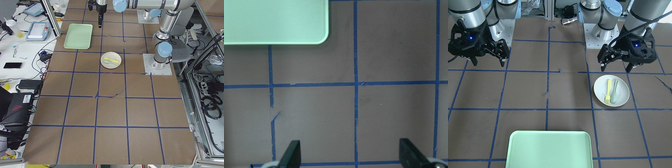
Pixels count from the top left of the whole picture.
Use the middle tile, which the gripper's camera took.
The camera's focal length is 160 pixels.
Estimate the camera's range to the rectangular mint-green tray at pixel 272,21.
A: 889 millimeters
B: 317 millimeters
C: 447 millimeters
D: 630 millimeters
C
I'm the arm. In my wrist camera, how far is the rectangular mint-green tray at pixel 272,21 above or below where I'm pointing?
A: down 200 millimeters
B: up 200 millimeters
B
Side of the rectangular mint-green tray at pixel 272,21 with respect to the end effector: left or right?
A: right
B: left
B
